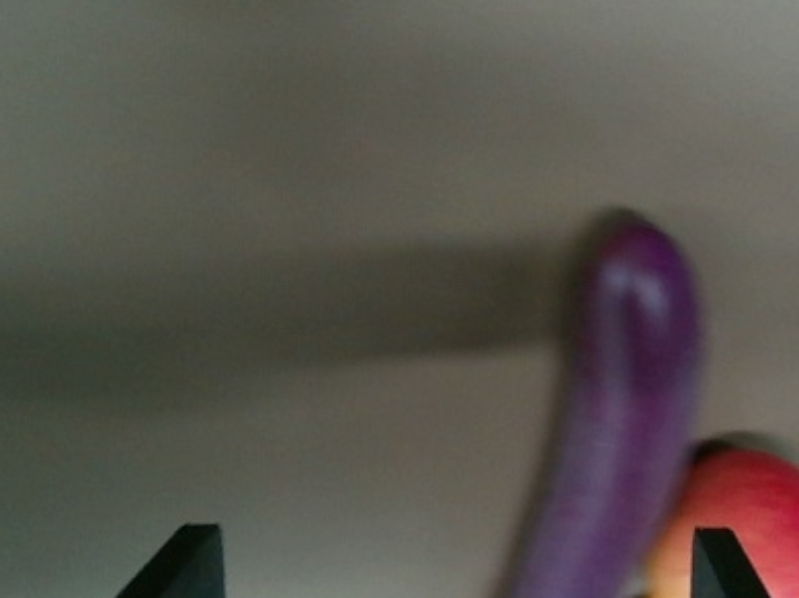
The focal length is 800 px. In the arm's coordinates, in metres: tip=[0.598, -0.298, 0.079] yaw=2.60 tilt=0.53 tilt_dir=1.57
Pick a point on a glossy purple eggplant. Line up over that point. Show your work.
Glossy purple eggplant: pixel (634, 369)
Going straight down, the gripper lands at: (390, 316)
Error right in the picture ~ 0.064 m
Error up in the picture ~ -0.011 m
Picture right, in the arm's axes = (cos(yaw), sin(yaw)) = (cos(2.60), sin(2.60)) = (-0.857, 0.516)
Picture up, in the arm's axes = (-sin(yaw), cos(yaw)) = (-0.516, -0.857)
Move = error right * picture right + error up * picture up = 0.064 * (-0.857, 0.516) + (-0.011) * (-0.516, -0.857) = (-0.049, 0.042) m
Target = tip + move = (0.598, -0.298) + (-0.049, 0.042) = (0.549, -0.256) m
Distance to move = sqrt((-0.049)**2 + 0.042**2) = 0.065 m
Lined up to begin with (within 0.02 m)? 0.065 >= 0.02, so no
